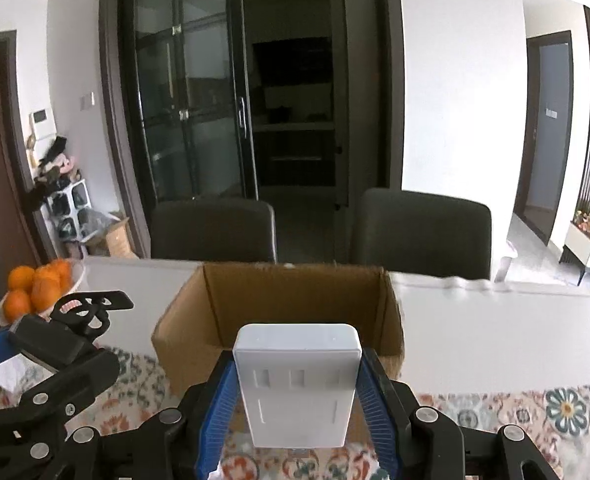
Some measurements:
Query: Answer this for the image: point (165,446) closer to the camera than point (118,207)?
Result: yes
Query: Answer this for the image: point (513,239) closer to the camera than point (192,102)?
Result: no
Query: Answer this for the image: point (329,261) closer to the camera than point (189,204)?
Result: no
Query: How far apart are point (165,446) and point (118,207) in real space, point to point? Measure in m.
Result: The distance is about 1.99 m.
